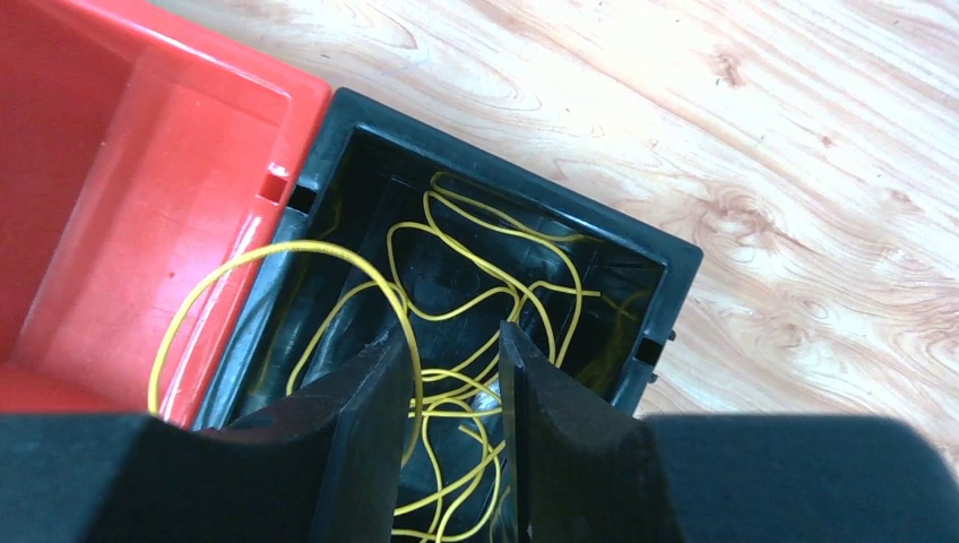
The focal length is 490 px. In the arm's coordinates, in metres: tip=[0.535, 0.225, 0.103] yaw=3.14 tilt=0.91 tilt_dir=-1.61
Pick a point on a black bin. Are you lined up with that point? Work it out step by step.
Black bin: at (520, 181)
Where the gripper would land if it went straight down: (455, 319)
Offset right in the image ≈ 0.019 m
Offset up in the image ≈ 0.045 m
Image right, in the arm's axes = (cos(yaw), sin(yaw)) = (cos(3.14), sin(3.14)) = (-1.000, 0.002)
Image up, in the arm's axes = (-sin(yaw), cos(yaw)) = (-0.002, -1.000)
Move = offset right · image right + offset up · image up = 0.019 · (-1.000, 0.002) + 0.045 · (-0.002, -1.000) = (-0.019, -0.045) m
Target = tip + move = (0.535, 0.225) + (-0.019, -0.045) = (0.516, 0.180) m
Length of the move = √((-0.019)² + (-0.045)²) = 0.049 m
Lined up (within 0.02 m)? 0.049 ≥ 0.02, so no
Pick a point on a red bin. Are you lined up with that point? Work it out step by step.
Red bin: at (171, 136)
Where the gripper would land if it went straight down: (455, 319)
Offset right in the image ≈ -0.125 m
Offset up in the image ≈ 0.081 m
Image right, in the arm's axes = (cos(yaw), sin(yaw)) = (cos(3.14), sin(3.14)) = (-1.000, 0.002)
Image up, in the arm's axes = (-sin(yaw), cos(yaw)) = (-0.002, -1.000)
Move = offset right · image right + offset up · image up = -0.125 · (-1.000, 0.002) + 0.081 · (-0.002, -1.000) = (0.125, -0.081) m
Target = tip + move = (0.535, 0.225) + (0.125, -0.081) = (0.660, 0.144) m
Length of the move = √(0.125² + (-0.081)²) = 0.149 m
Lined up (within 0.02 m)? 0.149 ≥ 0.02, so no
